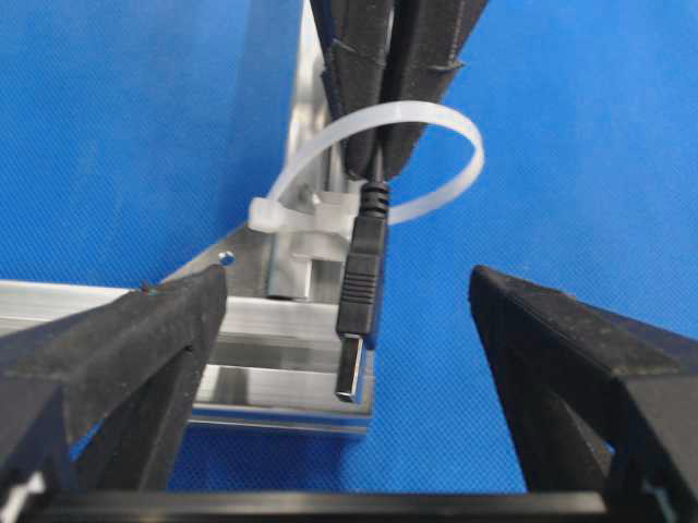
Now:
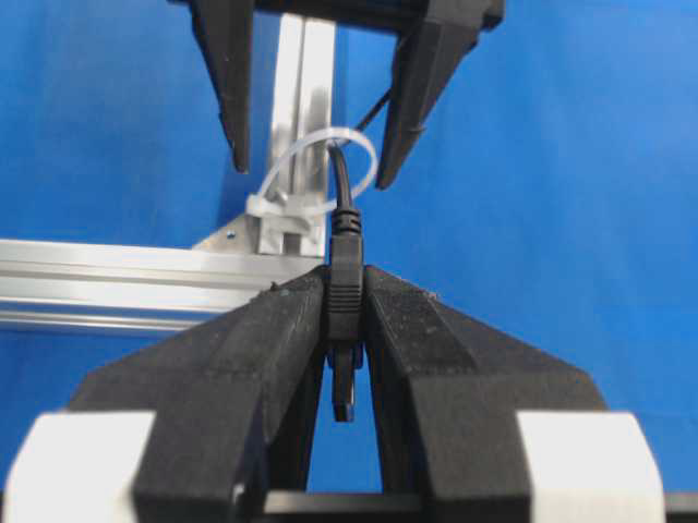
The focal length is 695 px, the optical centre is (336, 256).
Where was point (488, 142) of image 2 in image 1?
[635, 90]
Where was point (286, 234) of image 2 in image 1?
[315, 262]
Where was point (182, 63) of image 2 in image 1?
out of view
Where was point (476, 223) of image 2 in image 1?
[618, 227]
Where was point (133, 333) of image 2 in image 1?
hidden
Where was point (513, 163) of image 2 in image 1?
[675, 126]
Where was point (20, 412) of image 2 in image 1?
out of view
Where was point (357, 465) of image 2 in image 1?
out of view
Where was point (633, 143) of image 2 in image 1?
out of view
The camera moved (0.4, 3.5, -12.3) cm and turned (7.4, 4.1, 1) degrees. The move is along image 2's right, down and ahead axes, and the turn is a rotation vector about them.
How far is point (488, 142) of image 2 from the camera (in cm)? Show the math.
Same point in image 1: (635, 90)
Lens distortion: small
Without the rotation = (635, 90) rotated by (-7.4, -4.1, -1) degrees = (570, 181)
Disparity in x = 570 - 488 = 82 px
Pixels from centre = 570 - 336 = 234 px
Depth = (focal length * move right - pixels from centre * move ahead) / disparity = (695 * 0.4 - 234 * (-12.3)) / 82 = (278 - (-2878.2)) / 82 = 3156.2 / 82 = 38.5 cm
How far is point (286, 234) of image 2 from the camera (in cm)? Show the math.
Same point in image 1: (315, 262)
Lens distortion: small
Without the rotation = (315, 262) rotated by (-7.4, -4.1, -1) degrees = (265, 353)
Disparity in y = 353 - 234 = 119 px
Pixels from centre = 353 - 256 = 97 px
Depth = (focal length * move down - pixels from centre * move ahead) / disparity = (695 * 3.5 - 97 * (-12.3)) / 119 = (2432.5 - (-1193.1)) / 119 = 3625.6 / 119 = 30.5 cm
